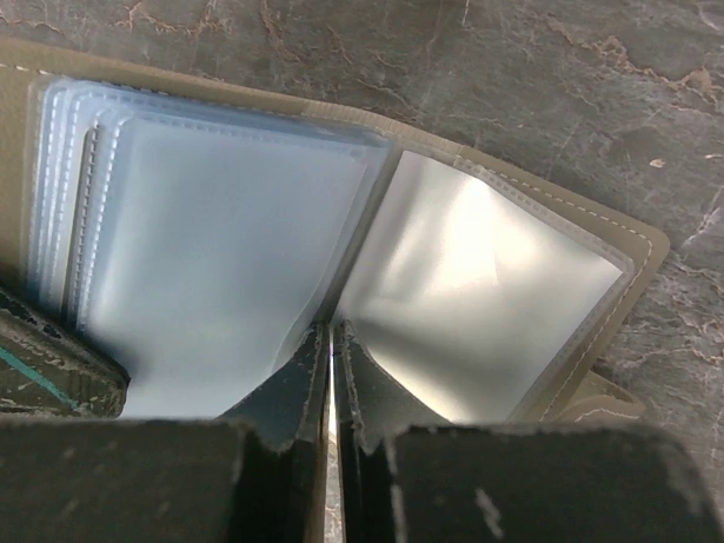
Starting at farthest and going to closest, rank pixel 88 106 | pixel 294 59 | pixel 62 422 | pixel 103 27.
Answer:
pixel 103 27 → pixel 294 59 → pixel 88 106 → pixel 62 422

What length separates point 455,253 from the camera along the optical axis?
13.0cm

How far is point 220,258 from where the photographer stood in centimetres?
10.3

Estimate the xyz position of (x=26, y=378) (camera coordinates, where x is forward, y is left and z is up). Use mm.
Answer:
(98, 67, -21)

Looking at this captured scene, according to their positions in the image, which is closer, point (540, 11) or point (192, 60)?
point (540, 11)

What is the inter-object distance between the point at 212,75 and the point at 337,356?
11.8 centimetres

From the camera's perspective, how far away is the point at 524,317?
5.16 inches

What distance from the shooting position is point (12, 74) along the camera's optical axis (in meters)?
0.075

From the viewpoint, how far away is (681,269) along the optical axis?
0.455ft

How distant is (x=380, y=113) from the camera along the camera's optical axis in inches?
6.31

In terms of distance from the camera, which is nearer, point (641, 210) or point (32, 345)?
point (32, 345)

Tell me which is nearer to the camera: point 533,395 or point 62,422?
point 62,422

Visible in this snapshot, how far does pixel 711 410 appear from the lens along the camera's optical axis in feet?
0.451

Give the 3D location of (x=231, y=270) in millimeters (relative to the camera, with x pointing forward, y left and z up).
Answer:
(106, 28, 0)

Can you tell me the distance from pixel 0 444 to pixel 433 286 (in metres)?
0.109

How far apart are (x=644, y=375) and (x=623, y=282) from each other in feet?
0.087

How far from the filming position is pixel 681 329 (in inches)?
5.47

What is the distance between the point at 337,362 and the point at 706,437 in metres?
0.103

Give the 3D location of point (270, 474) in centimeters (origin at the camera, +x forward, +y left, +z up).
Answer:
(4.3, 0.8, -1.7)

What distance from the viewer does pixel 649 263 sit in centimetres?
14.1

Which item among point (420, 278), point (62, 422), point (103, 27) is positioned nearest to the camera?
point (62, 422)

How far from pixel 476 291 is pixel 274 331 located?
0.170 ft

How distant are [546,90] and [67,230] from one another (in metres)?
0.128
